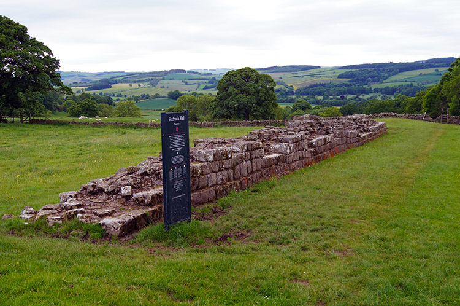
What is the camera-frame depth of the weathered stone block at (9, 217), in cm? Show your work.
Edge pixels: (1, 219), (15, 216)
Real size across the view ≈ 36.6 cm
Size in the image = √((15 - 1)² + (219 - 216)²) = 14 px
Focal length ≈ 310 px
Distance from the camera = focal length · real size / size in the image = 310 · 36.6 / 14 = 810.4 cm
